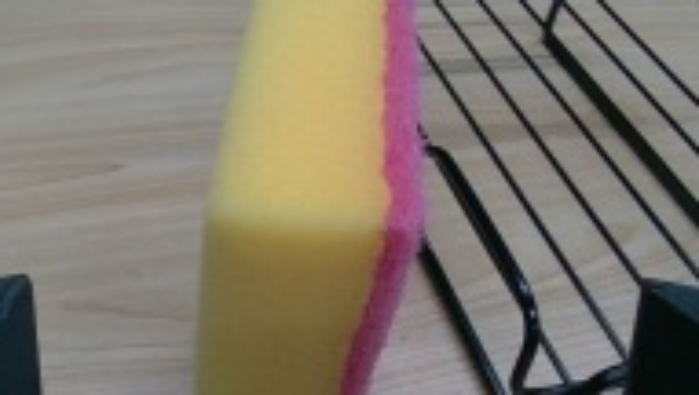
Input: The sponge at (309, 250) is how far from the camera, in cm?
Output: It's 11cm away.
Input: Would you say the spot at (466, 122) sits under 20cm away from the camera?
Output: No.
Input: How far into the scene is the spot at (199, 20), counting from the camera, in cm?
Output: Depth: 34cm.
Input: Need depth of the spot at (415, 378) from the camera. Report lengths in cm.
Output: About 22cm.
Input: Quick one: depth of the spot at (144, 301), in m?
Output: Looks like 0.22m.
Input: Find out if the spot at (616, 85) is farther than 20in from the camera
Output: No.
